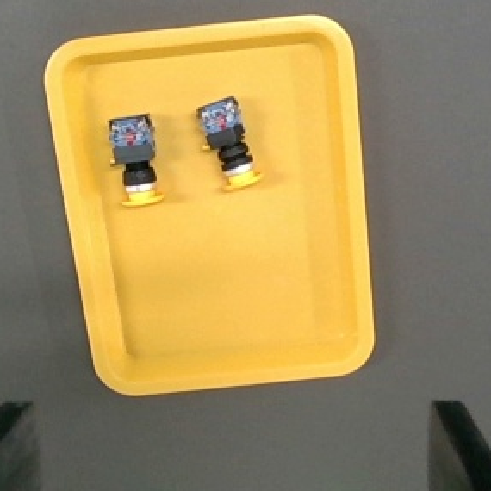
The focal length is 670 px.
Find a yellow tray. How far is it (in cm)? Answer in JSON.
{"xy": [212, 286], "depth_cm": 64.3}
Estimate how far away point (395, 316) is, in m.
0.651
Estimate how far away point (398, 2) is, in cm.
58.5
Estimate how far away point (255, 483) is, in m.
0.691
